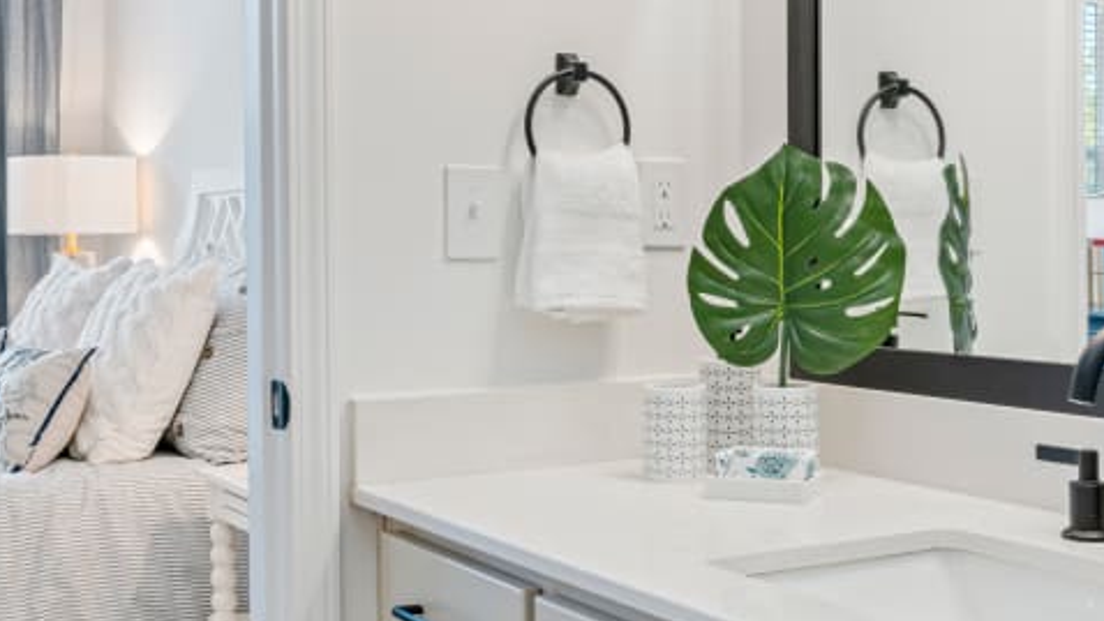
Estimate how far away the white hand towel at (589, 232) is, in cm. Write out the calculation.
Edges: (582, 150), (582, 319)
Physical span ≈ 20.1 cm
Span in pixels = 319 - 150 = 169 px
Focal length ≈ 1570 px
Depth = focal length * physical span / span in pixels = 1570 * 20.1 / 169 = 186.7 cm
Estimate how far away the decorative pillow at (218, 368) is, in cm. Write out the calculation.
Edges: (223, 295), (221, 464)
Physical span ≈ 34.5 cm
Span in pixels = sqrt((223 - 221)^2 + (464 - 295)^2) = 169 px
Depth = focal length * physical span / span in pixels = 1570 * 34.5 / 169 = 320.5 cm
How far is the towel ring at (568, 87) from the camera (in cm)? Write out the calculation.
Edges: (521, 114), (630, 114)
Physical span ≈ 13.4 cm
Span in pixels = 630 - 521 = 109 px
Depth = focal length * physical span / span in pixels = 1570 * 13.4 / 109 = 193.0 cm
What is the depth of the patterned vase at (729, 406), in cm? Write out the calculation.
Edges: (704, 364), (711, 462)
Physical span ≈ 11.2 cm
Span in pixels = sqrt((711 - 704)^2 + (462 - 364)^2) = 98 px
Depth = focal length * physical span / span in pixels = 1570 * 11.2 / 98 = 179.4 cm
